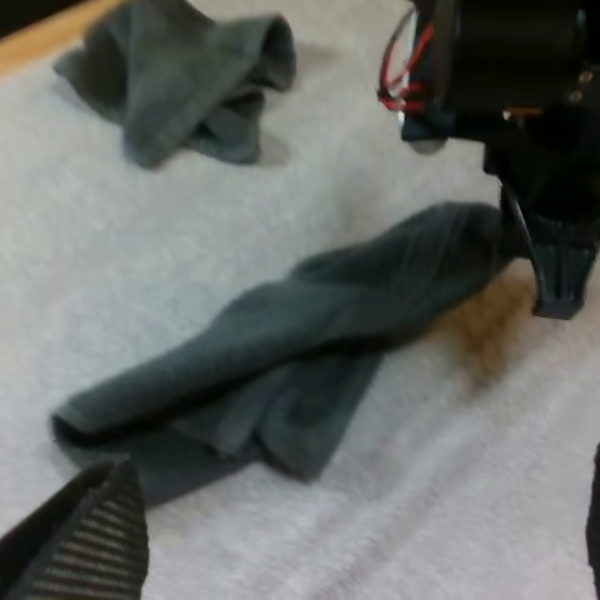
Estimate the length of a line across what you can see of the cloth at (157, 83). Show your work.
Real size ≈ 17.8 cm
Edges: (70, 83), (291, 83)
Size in the image = 291 − 70 = 221 px
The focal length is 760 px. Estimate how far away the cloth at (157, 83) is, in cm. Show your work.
Depth = focal length × real size / size in the image = 760 × 17.8 / 221 = 61.2 cm
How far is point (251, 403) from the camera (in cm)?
44.7
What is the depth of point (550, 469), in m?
0.44
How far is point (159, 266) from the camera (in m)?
0.52
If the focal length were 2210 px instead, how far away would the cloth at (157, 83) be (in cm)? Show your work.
Depth = focal length × real size / size in the image = 2210 × 17.8 / 221 = 178.0 cm
